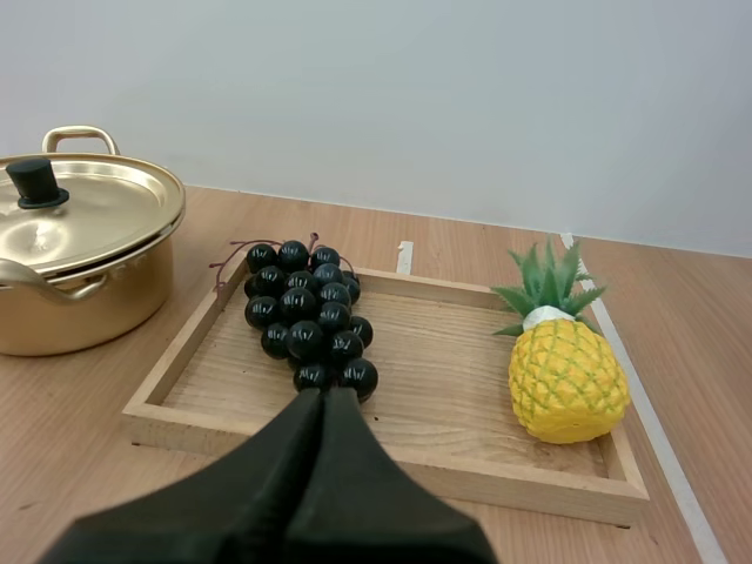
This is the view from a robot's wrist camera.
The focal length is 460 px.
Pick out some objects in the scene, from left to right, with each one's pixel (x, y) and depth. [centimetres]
gold metal pot: [86, 244], 26.1 cm
black grape bunch: [302, 299], 25.7 cm
wooden tray: [441, 404], 26.8 cm
yellow toy pineapple: [566, 383], 22.1 cm

